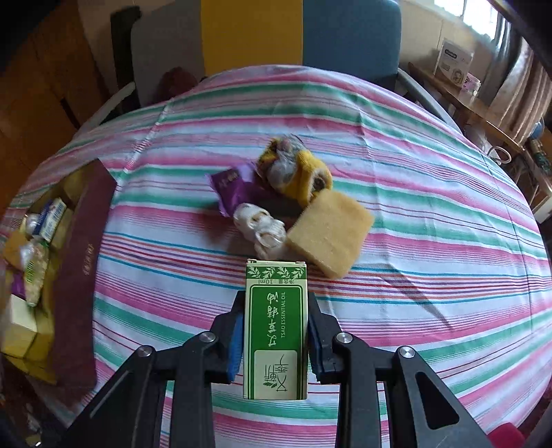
Toward the green box near (275, 332), the yellow rectangular foam sponge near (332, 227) must move in the image in this vertical direction: down.
The depth of the yellow rectangular foam sponge relative to the green box near (275, 332), from the camera's perspective: farther.
